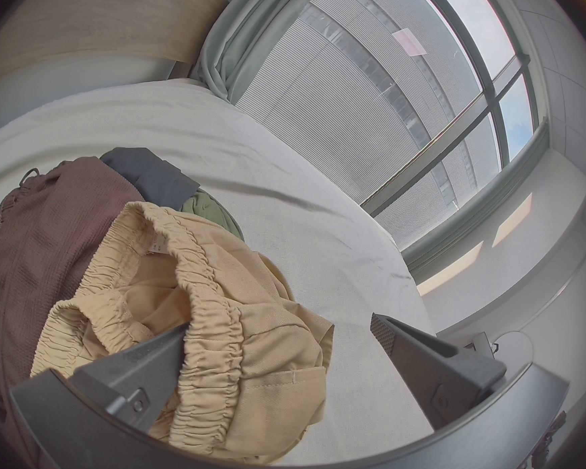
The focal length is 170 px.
Q: Please identify which of the spot at pixel (272, 276) and the spot at pixel (315, 81) is nearest the camera.
A: the spot at pixel (272, 276)
Q: Please identify which of the spot at pixel (153, 118) and the spot at pixel (327, 166) is nearest the camera.
A: the spot at pixel (153, 118)
Q: Please identify which of the spot at pixel (198, 152) and the spot at pixel (213, 105) is nearest the camera.
A: the spot at pixel (198, 152)
